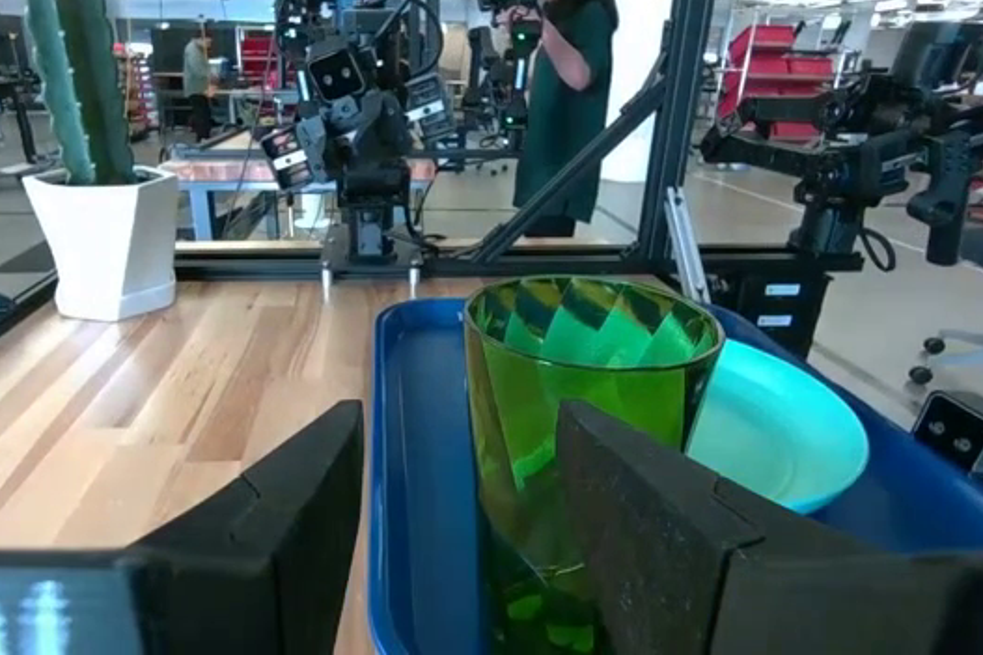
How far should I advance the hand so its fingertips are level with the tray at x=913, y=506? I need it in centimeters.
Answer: About 20.3 cm along the axis.
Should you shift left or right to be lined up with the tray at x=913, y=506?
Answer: Going by the photo, right.
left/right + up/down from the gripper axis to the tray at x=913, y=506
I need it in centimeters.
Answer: Go 28.8 cm to the right and 16.9 cm down.
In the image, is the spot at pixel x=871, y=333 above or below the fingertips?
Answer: In the image, the spot at pixel x=871, y=333 is above the fingertips.
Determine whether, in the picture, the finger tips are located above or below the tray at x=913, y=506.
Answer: In the picture, the finger tips are above the tray at x=913, y=506.
